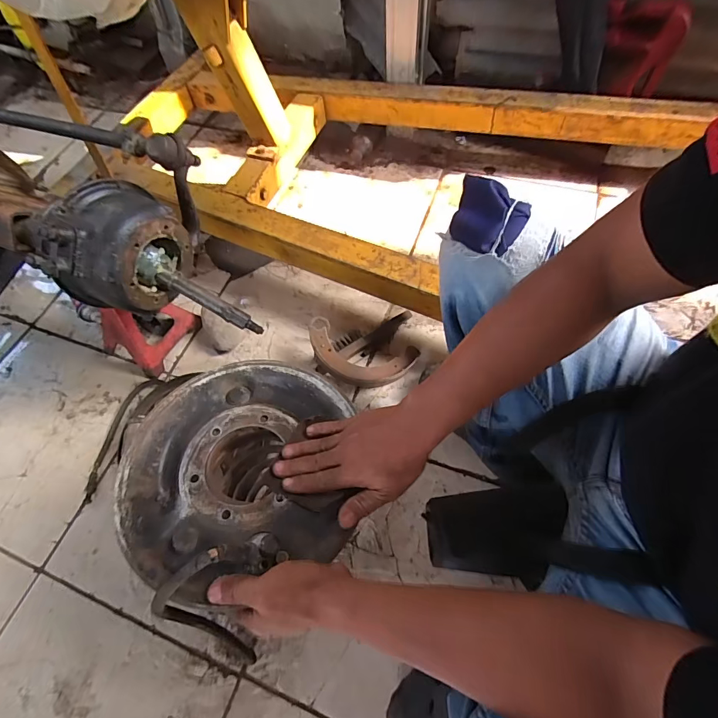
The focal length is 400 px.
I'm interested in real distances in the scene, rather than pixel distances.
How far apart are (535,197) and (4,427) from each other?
4.395 ft

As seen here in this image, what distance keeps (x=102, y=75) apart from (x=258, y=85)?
0.93 metres

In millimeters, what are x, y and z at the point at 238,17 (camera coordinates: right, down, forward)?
(-233, -659, 764)

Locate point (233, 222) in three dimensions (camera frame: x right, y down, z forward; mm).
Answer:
(-266, -290, 837)

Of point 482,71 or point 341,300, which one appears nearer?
point 341,300

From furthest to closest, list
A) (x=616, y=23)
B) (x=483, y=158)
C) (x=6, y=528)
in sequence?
(x=483, y=158) → (x=616, y=23) → (x=6, y=528)

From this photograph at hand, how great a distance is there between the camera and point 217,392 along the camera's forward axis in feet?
1.65

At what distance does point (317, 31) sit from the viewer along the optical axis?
4.235 feet

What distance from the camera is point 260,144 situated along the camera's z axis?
0.93m

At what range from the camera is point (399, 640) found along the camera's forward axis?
29.8cm

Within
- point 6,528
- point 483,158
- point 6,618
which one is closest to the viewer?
point 6,618

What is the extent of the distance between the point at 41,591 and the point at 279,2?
1.62 metres

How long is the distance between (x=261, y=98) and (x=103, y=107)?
2.818 feet

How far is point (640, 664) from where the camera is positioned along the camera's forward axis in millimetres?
234

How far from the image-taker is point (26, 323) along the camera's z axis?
3.123 ft

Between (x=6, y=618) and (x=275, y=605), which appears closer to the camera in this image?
(x=275, y=605)

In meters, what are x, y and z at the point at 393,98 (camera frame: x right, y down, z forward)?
(0.087, -0.649, 0.988)

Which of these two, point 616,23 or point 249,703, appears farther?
point 616,23

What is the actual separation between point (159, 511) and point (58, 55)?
1.63 meters

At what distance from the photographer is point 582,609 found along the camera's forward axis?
0.901ft

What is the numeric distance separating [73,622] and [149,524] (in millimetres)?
434

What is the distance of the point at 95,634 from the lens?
2.087 ft

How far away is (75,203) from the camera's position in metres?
0.54
